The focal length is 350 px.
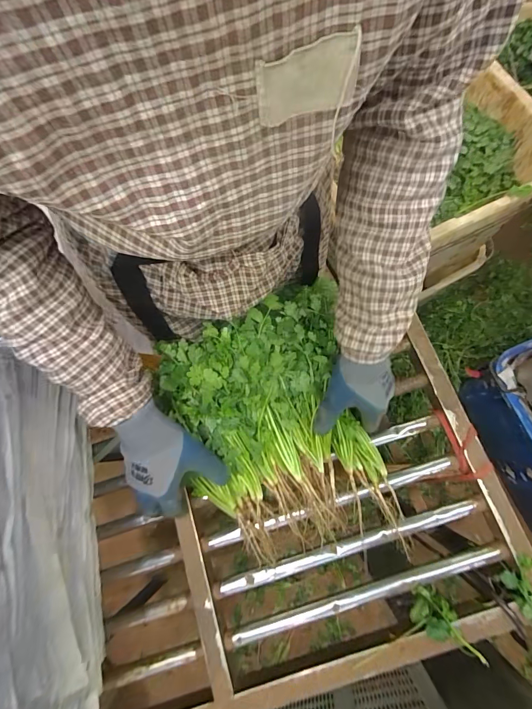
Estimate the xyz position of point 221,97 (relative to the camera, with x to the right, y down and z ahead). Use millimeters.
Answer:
(-26, -150, 202)

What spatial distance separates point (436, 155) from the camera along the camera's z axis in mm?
306

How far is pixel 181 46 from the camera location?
173 millimetres

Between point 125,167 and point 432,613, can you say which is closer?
point 125,167

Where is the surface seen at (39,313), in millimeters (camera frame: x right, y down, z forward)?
(-217, -40, 332)

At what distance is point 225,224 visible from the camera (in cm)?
28.7

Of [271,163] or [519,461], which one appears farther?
[519,461]

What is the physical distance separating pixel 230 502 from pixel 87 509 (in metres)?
0.21

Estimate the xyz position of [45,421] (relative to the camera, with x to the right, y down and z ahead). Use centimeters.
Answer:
(-27.9, 8.5, 43.7)

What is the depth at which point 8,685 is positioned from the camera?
11.57 inches

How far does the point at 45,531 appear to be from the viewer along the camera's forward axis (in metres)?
0.41

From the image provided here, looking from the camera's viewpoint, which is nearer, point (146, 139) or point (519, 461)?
point (146, 139)

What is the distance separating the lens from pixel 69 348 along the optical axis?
0.35 m

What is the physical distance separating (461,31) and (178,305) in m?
0.36

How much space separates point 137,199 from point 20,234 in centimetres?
15.7

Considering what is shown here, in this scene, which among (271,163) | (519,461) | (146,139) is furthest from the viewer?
(519,461)

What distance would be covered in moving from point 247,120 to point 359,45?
0.07 metres

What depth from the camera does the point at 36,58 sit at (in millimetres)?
158

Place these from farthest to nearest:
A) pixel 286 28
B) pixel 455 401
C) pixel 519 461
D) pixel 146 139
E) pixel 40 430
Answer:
pixel 519 461 → pixel 455 401 → pixel 40 430 → pixel 146 139 → pixel 286 28

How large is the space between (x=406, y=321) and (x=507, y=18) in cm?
24.6

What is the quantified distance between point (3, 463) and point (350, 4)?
0.47m

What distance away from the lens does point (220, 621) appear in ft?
1.53

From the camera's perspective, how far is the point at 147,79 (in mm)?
182
